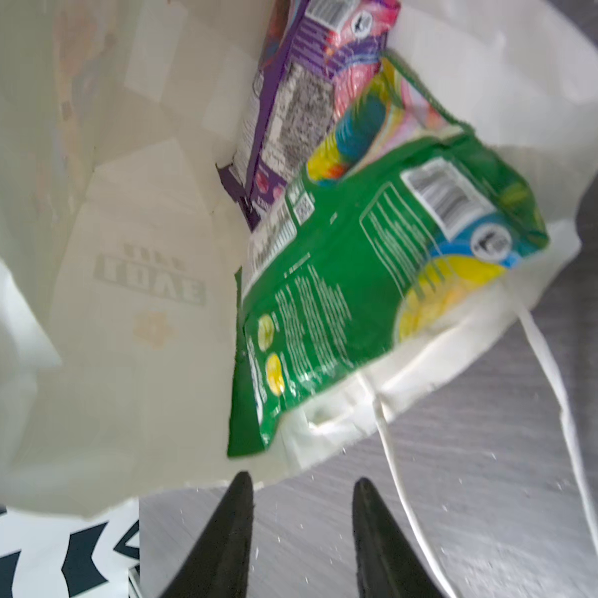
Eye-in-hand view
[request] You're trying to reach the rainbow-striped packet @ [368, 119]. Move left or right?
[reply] right
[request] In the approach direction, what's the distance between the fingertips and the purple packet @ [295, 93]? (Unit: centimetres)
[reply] about 17.4 cm
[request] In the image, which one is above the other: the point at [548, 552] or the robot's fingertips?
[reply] the robot's fingertips
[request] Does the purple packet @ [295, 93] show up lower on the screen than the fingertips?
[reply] no
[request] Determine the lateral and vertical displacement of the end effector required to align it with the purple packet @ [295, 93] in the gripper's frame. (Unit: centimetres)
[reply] left 0.2 cm; up 10.2 cm
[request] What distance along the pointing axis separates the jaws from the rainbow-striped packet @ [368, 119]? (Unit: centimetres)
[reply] about 11.4 cm
